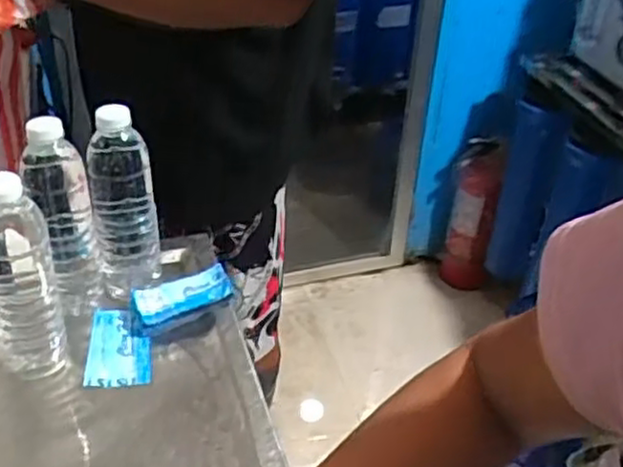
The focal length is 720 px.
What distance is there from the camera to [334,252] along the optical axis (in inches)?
99.70

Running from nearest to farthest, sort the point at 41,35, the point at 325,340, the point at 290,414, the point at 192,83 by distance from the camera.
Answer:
the point at 192,83, the point at 41,35, the point at 290,414, the point at 325,340

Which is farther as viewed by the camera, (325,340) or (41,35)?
(325,340)

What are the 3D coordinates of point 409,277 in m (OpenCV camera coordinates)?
(0.291, 0.131, 2.165)

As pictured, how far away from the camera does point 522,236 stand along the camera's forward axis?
2091 millimetres

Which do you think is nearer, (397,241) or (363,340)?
(363,340)

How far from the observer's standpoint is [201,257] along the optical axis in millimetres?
814

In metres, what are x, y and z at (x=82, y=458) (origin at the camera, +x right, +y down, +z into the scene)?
(-0.196, 0.193, 0.606)

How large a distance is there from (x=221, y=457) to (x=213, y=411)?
0.177 ft

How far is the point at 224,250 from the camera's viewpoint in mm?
1096

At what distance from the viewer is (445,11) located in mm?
1773

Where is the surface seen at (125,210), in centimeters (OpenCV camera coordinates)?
(-19.0, -2.3, 72.6)

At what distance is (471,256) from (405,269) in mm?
197

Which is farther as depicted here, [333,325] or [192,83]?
[333,325]

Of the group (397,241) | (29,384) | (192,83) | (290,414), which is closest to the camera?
(29,384)

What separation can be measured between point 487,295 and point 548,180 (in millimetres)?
385

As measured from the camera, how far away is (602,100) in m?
1.678

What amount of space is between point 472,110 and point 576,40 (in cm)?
32.9

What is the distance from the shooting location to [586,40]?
1704mm

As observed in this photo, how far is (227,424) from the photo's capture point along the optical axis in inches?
25.14

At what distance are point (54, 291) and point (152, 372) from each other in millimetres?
125

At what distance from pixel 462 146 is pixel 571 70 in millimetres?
351

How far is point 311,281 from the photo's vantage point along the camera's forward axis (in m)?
2.097
